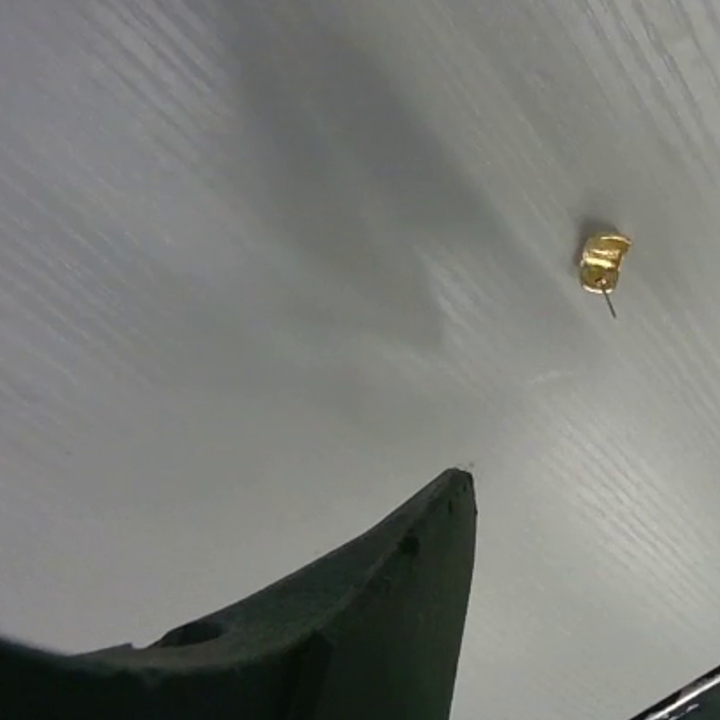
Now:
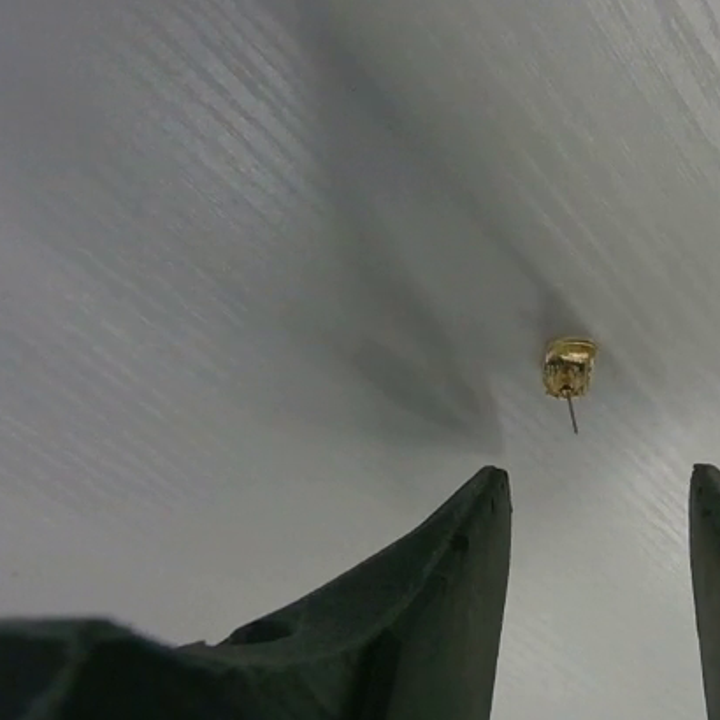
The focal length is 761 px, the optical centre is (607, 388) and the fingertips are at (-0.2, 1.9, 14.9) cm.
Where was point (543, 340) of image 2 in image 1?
[580, 237]
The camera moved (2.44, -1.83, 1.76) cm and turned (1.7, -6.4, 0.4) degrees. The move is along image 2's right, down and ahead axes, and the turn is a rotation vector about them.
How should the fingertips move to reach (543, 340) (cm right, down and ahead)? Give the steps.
In image 1: (580, 237)
Lens distortion: small
With the camera's turn undone = (580, 237) rotated by (-1.7, 6.4, -0.4) degrees = (664, 260)
Shift in x = 664 - 543 = 121 px
Pixels from centre = 664 - 607 = 57 px
Depth = (focal length * move right - pixels from centre * move ahead) / shift = (761 * 2.44 - 57 * 1.76) / 121 = (1856.84 - 100.32) / 121 = 1756.52 / 121 = 14.5 cm
Right of the camera = (x - centre x) * depth / focal length = (543 - 607) * 14.5 / 761 = -1.2 cm
Down from the camera = (y - centre y) * depth / focal length = (340 - 388) * 14.5 / 761 = -0.9 cm
From the fingertips = (right, down, depth) - fingertips = (-1.2, -0.9, 14.5) - (-0.2, 1.9, 14.9) = (-1.0, -2.8, -0.4) cm
Between the fingers? no
